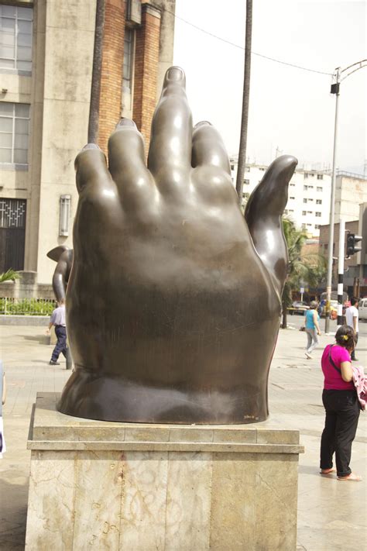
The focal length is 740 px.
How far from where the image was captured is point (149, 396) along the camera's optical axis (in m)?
4.99

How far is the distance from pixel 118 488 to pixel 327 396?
3.60 meters

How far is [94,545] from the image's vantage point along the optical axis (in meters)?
4.73

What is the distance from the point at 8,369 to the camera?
15031 millimetres

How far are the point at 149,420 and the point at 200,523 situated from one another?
74 cm

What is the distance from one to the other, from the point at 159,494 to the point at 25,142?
2482 centimetres

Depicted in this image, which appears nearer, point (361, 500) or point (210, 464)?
point (210, 464)

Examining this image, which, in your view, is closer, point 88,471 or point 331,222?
point 88,471

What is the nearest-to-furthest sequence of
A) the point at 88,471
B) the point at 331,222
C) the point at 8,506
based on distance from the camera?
the point at 88,471
the point at 8,506
the point at 331,222

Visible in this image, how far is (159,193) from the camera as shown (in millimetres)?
5137

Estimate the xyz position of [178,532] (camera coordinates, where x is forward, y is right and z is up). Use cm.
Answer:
(480, -3, -167)

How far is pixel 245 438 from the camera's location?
4.90 m

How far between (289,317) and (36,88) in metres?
26.5

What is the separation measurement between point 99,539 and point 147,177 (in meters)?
2.44

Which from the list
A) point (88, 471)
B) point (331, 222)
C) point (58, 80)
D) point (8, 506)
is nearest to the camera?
point (88, 471)

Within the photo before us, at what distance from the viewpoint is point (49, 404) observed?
5.66 meters

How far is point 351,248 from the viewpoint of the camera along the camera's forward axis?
2120 centimetres

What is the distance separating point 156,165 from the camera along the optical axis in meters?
5.27

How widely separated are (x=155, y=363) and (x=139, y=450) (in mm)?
586

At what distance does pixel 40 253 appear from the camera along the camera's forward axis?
2703cm

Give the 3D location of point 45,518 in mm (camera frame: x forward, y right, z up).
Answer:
(4695, -877, -1538)

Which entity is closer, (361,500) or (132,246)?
(132,246)

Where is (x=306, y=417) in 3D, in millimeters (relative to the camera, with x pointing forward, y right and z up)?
(11008, 1826, -2108)
